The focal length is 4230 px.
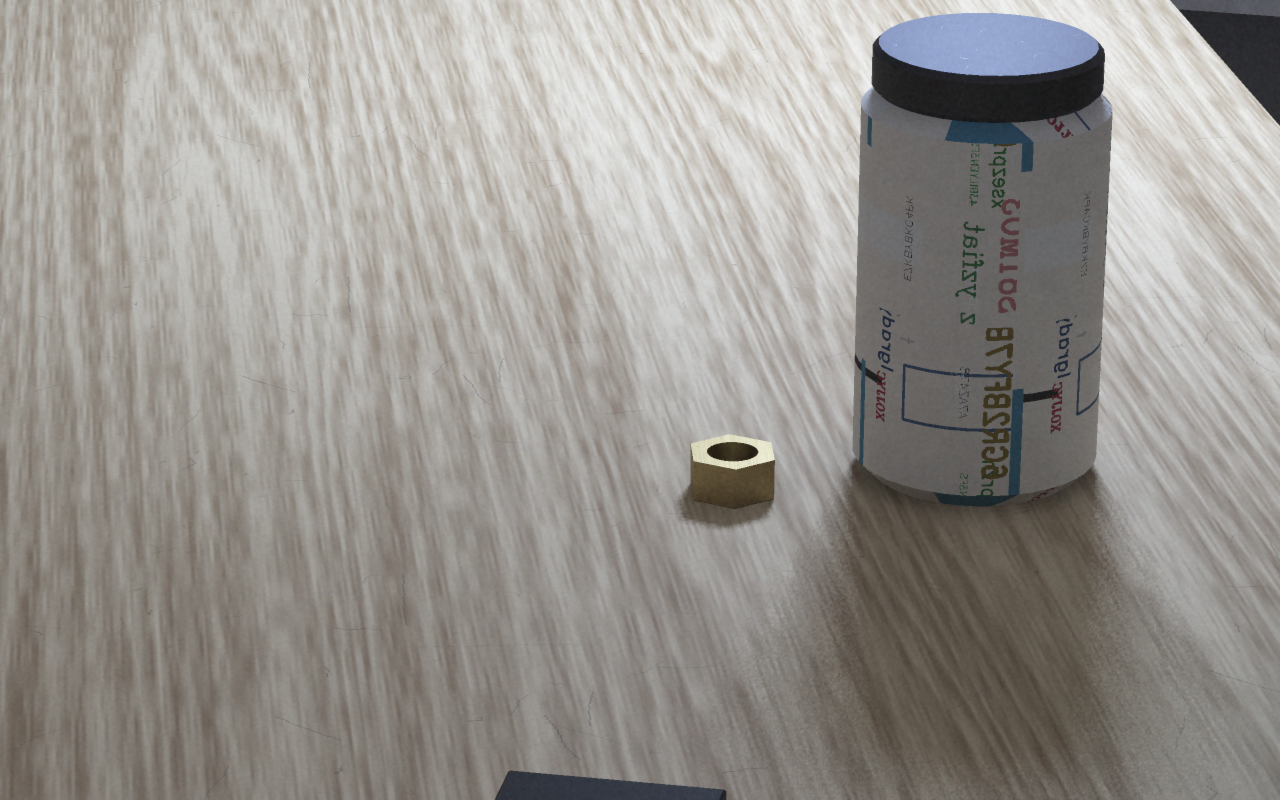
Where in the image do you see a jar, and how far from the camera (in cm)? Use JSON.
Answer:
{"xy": [981, 258], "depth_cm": 129.5}

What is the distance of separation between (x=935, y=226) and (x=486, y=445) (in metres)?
0.176

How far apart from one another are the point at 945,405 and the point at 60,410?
0.988ft

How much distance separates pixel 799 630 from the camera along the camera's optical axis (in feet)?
4.080

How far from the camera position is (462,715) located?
1189mm

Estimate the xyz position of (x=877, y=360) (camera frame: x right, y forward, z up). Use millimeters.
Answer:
(75, 1327, 12)

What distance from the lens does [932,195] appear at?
4.240 ft

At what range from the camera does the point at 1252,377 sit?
1438 mm

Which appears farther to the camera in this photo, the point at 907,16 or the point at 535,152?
the point at 907,16

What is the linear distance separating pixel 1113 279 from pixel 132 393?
0.361 metres

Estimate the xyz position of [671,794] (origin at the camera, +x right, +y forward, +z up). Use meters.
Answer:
(0.008, 1.014, -0.095)

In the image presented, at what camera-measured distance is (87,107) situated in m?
1.715

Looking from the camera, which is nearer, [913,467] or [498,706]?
[498,706]

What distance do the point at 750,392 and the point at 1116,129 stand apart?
0.330 meters

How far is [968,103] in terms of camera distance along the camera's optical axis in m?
1.281

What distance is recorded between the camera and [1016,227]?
1.292 meters

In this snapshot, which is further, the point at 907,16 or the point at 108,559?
the point at 907,16

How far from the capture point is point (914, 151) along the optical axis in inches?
50.83
